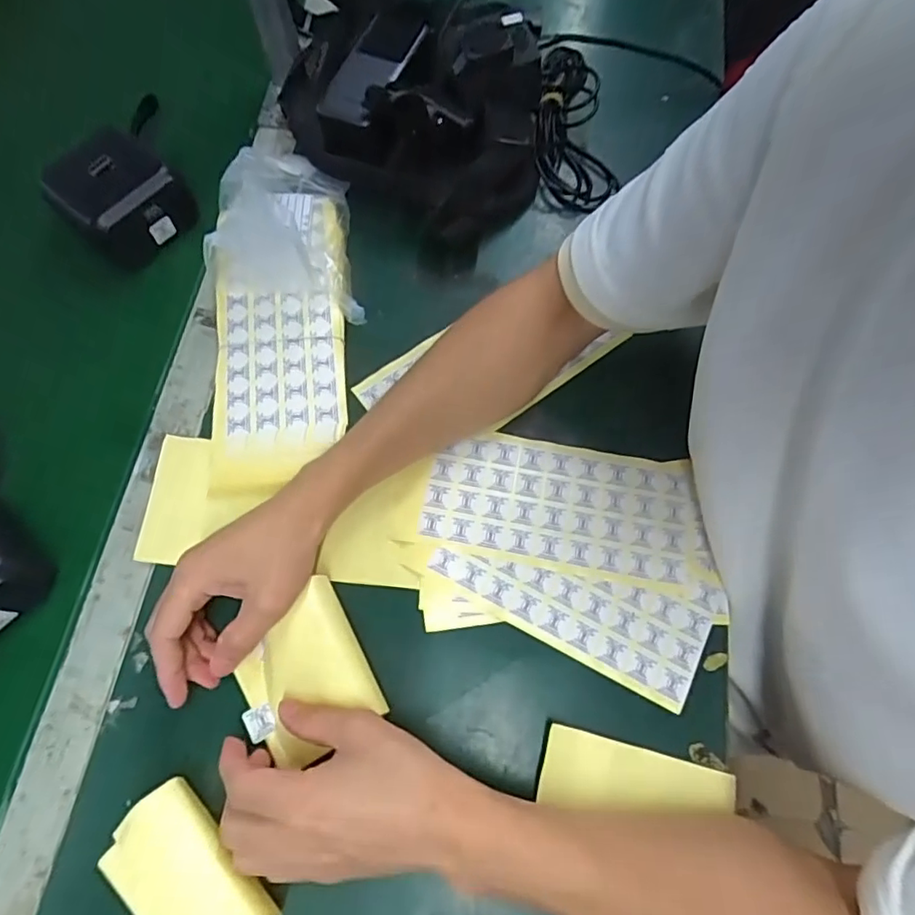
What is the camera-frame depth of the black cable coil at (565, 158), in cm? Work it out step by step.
Opposite edges: (551, 41), (584, 214)
Physical span across the line of sight ≈ 16.0 cm
Span in the image = √((584 - 551)² + (214 - 41)²) = 176 px
Focal length ≈ 570 px
Distance = focal length · physical span / span in the image = 570 · 16.0 / 176 = 51.8 cm
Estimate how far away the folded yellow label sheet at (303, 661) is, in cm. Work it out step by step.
Opposite edges: (315, 575), (382, 715)
Physical span across the line of sight ≈ 9.7 cm
Span in the image = √((382 - 315)² + (715 - 575)²) = 155 px
Distance = focal length · physical span / span in the image = 570 · 9.7 / 155 = 35.7 cm
